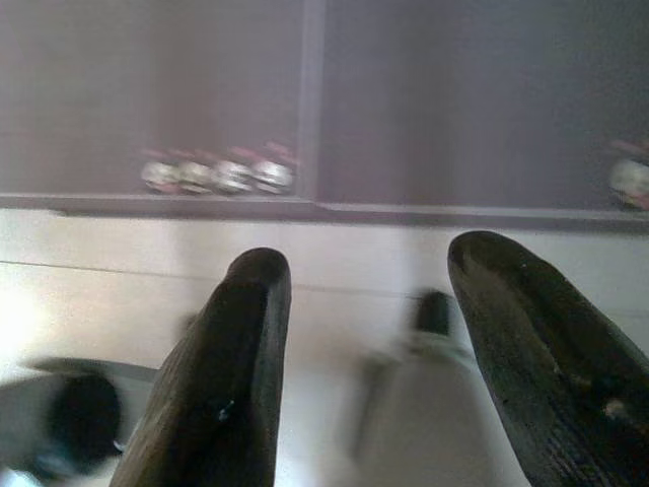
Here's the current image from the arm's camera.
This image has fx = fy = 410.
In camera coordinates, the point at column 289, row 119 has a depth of 65 cm.
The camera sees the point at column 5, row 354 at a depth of 74 cm.
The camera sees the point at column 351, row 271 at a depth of 63 cm.
